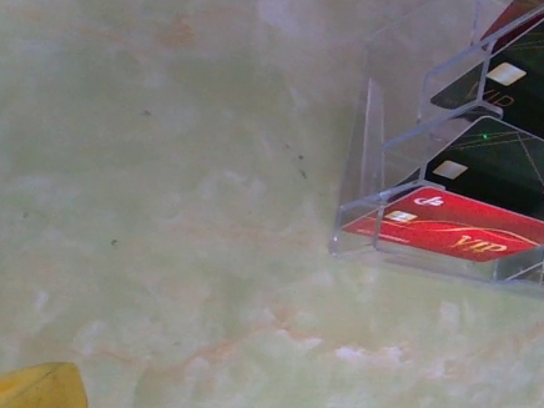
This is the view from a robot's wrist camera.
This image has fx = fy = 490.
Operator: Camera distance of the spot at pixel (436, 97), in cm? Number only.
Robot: 17.1
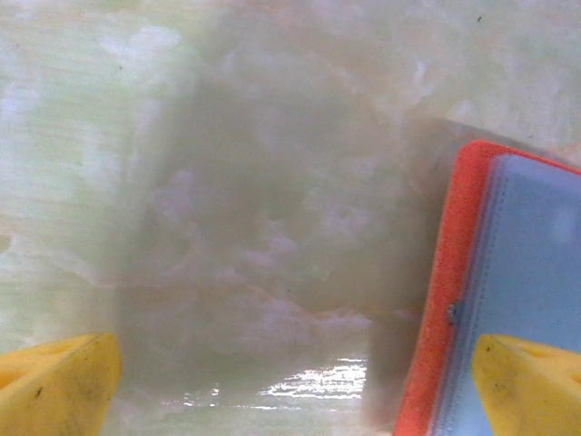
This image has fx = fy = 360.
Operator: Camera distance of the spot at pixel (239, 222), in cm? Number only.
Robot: 10.2
